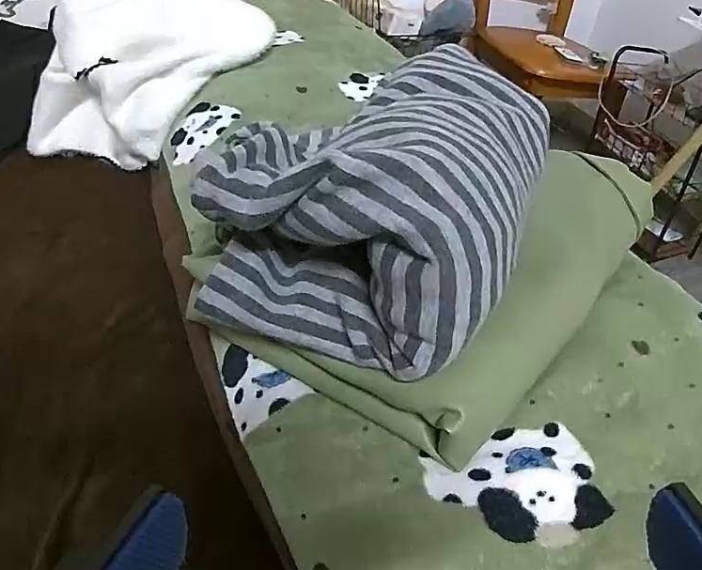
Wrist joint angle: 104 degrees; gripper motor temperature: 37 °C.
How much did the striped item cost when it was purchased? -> The price of the striped item cannot be determined from the photo.
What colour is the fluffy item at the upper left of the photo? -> Mostly white
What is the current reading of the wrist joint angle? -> The wrist joint angle is 104 degrees.
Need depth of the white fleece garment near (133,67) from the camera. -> roughly 0.715 m
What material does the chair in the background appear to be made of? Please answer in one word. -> Wood
